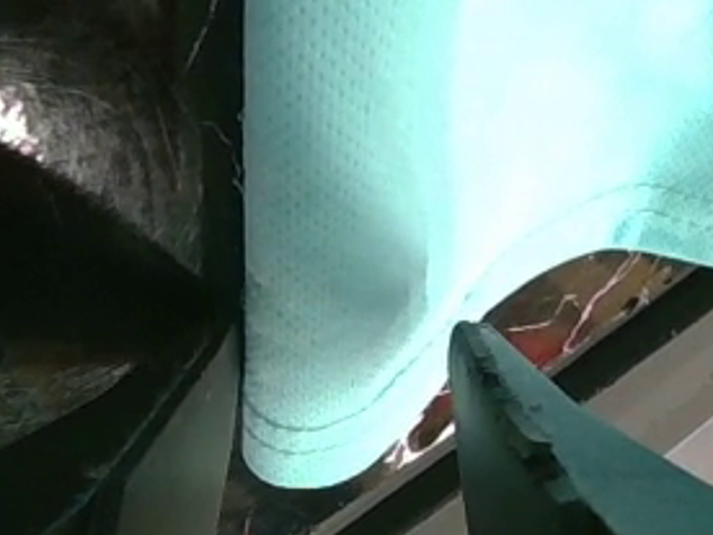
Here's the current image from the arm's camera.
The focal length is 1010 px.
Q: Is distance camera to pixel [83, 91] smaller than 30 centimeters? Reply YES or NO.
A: YES
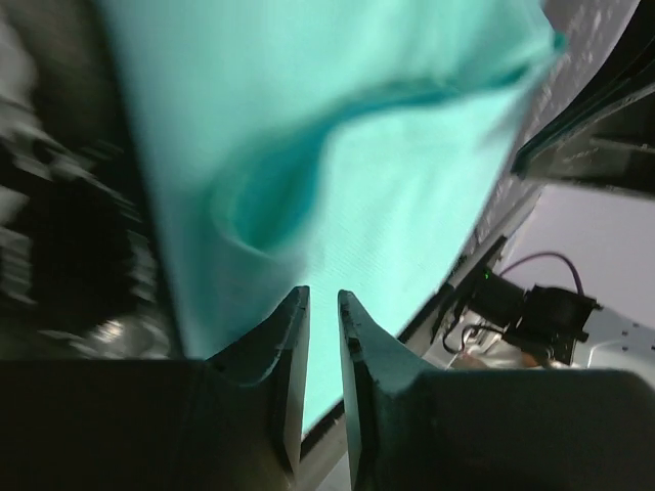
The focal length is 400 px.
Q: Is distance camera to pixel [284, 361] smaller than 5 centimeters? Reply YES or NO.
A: NO
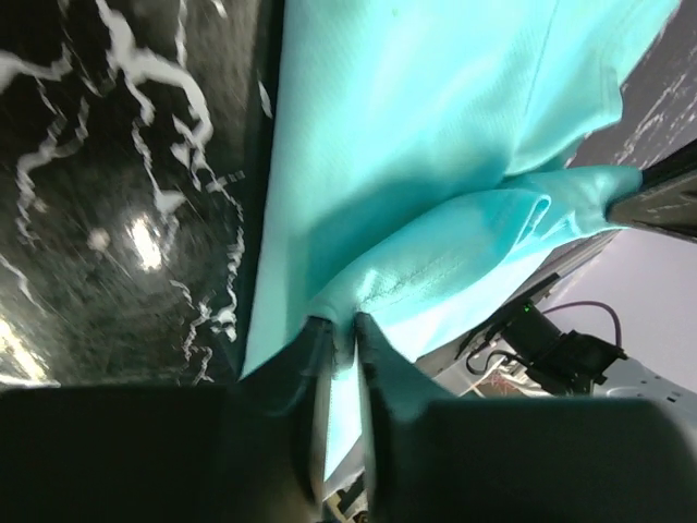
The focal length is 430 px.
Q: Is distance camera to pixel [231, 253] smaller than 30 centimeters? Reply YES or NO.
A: YES
